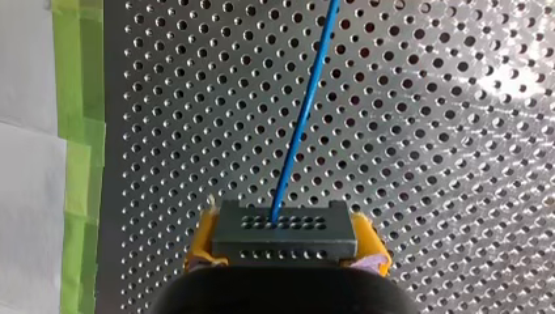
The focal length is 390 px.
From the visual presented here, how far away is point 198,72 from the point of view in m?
0.358

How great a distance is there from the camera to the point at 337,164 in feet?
1.191

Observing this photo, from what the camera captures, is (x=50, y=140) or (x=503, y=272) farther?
(x=50, y=140)

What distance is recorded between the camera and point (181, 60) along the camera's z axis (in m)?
0.357

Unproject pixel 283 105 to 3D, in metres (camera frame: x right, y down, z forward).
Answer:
(0.004, -0.057, 0.354)

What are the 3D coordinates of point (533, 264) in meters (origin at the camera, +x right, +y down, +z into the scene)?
(0.233, 0.089, 0.363)

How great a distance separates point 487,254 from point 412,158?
11.5 centimetres

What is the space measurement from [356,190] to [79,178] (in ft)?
0.926

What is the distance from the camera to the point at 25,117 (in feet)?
1.305

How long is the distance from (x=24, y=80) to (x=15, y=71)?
0.041ft

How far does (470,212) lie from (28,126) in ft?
1.435

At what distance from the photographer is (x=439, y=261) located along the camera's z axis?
14.79 inches

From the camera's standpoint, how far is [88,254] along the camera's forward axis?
0.435 m

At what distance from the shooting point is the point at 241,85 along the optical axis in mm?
358

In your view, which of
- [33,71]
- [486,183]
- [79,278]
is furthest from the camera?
[79,278]

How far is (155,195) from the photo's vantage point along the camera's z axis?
15.78 inches

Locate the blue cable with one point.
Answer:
(304, 111)

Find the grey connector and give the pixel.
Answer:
[284,232]

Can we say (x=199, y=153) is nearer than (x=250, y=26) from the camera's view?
No
